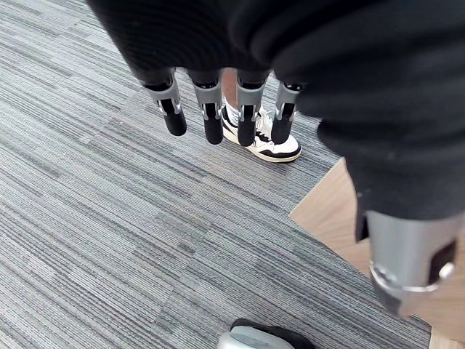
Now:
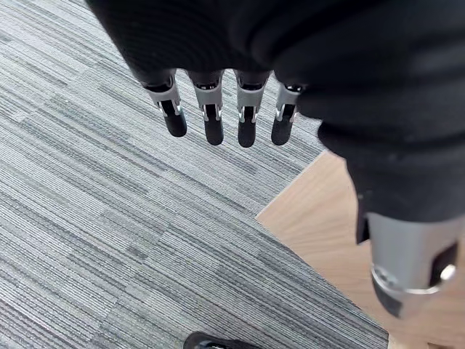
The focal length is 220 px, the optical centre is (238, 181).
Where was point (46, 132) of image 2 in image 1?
[108, 151]
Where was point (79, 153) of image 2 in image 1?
[135, 166]
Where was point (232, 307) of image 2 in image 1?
[272, 297]
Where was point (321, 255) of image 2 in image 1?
[354, 248]
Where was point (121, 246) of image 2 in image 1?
[173, 243]
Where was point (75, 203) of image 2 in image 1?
[135, 208]
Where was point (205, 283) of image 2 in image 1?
[246, 275]
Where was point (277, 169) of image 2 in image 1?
[308, 168]
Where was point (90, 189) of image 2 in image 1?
[146, 196]
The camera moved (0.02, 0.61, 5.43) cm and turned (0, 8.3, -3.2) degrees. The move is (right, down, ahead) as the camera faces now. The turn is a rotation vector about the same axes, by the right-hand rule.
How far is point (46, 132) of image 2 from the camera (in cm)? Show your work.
Match in image 1: (108, 151)
Lens distortion: small
With the camera's turn undone = (108, 151) rotated by (0, -8.3, 3.2) degrees = (63, 139)
Shift in x = 63 - 46 = 17 px
Pixels from centre = 63 - 238 = -175 px
Depth = (focal length * move right - pixels from centre * move ahead) / shift = (220 * 0.02 - (-175) * 5.43) / 17 = (4.4 - (-950.25)) / 17 = 954.65 / 17 = 56.2 cm
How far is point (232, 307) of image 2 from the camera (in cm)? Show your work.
Match in image 1: (272, 297)
Lens distortion: small
With the camera's turn undone = (272, 297) rotated by (0, -8.3, 3.2) degrees = (233, 297)
Shift in y = 297 - 307 = -10 px
Pixels from centre = 297 - 181 = 116 px
Depth = (focal length * move down - pixels from centre * move ahead) / shift = (220 * 0.61 - 116 * 5.43) / (-10) = (134.2 - 629.88) / (-10) = -495.68 / (-10) = 49.6 cm
